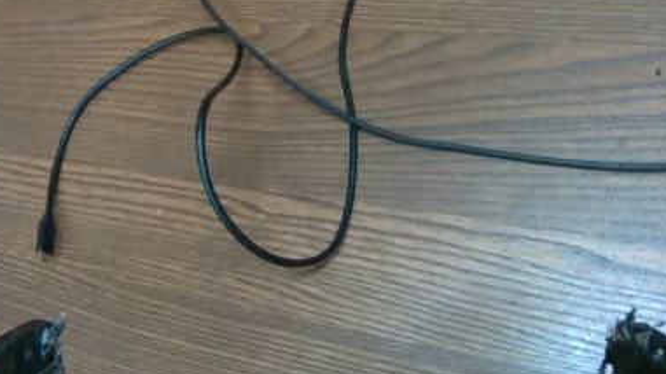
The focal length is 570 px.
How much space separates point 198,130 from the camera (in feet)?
1.230

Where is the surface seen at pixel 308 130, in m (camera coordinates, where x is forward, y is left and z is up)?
(0.364, 0.016, 0.037)

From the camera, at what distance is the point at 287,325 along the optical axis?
32.7cm

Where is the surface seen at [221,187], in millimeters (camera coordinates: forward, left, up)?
(366, 72, 0)

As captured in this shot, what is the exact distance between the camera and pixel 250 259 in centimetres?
34.5

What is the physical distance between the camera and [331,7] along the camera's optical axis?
39.1 cm

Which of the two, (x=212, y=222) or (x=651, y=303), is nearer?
(x=651, y=303)

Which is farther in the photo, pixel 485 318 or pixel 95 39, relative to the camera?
pixel 95 39

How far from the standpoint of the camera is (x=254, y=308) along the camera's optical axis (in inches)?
13.20

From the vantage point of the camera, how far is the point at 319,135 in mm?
361

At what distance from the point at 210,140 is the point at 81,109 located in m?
0.111

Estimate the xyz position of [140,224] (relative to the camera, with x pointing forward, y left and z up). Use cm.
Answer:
(37.1, 12.5, -2.4)

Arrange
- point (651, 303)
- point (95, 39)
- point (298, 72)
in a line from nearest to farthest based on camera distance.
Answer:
point (651, 303) < point (298, 72) < point (95, 39)

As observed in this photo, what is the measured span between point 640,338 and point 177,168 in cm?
32.8

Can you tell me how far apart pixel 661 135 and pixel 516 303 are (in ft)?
0.408

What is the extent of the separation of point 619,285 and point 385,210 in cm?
13.0

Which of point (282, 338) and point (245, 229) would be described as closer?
point (282, 338)

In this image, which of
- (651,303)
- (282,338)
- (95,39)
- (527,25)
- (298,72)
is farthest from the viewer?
(95,39)

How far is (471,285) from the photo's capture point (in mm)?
310

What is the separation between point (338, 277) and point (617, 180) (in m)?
0.164

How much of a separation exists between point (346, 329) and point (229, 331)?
0.228 ft

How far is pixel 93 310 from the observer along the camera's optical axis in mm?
360

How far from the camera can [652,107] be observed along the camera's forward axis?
31.5 cm
